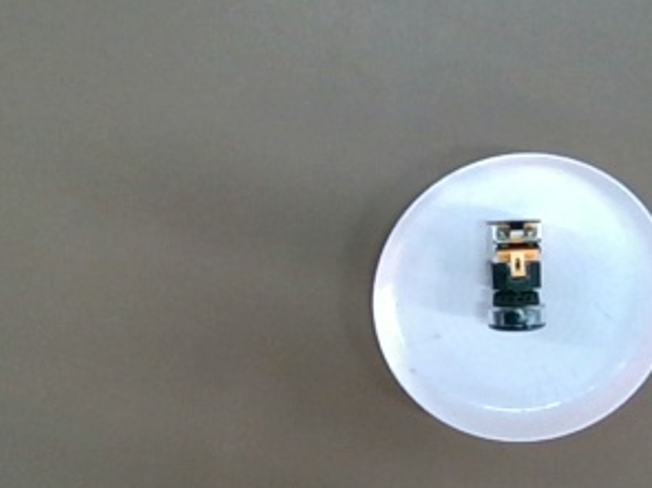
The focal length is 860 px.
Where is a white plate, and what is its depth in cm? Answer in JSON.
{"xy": [549, 380], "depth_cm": 55.6}
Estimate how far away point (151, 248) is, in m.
0.555
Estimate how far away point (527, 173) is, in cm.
52.4
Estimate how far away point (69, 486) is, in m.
0.601
